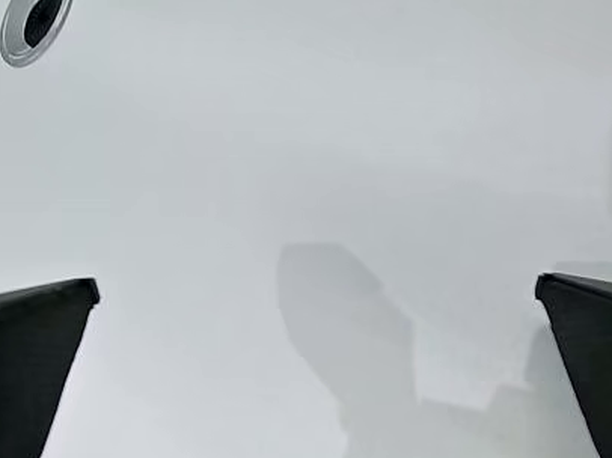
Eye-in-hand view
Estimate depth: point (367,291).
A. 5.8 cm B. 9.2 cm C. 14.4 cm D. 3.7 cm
C

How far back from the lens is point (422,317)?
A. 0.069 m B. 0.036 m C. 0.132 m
C

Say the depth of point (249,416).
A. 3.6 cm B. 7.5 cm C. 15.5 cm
C

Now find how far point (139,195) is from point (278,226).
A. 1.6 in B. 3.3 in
B

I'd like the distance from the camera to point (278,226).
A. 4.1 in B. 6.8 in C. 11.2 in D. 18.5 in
B

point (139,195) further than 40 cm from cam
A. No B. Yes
A

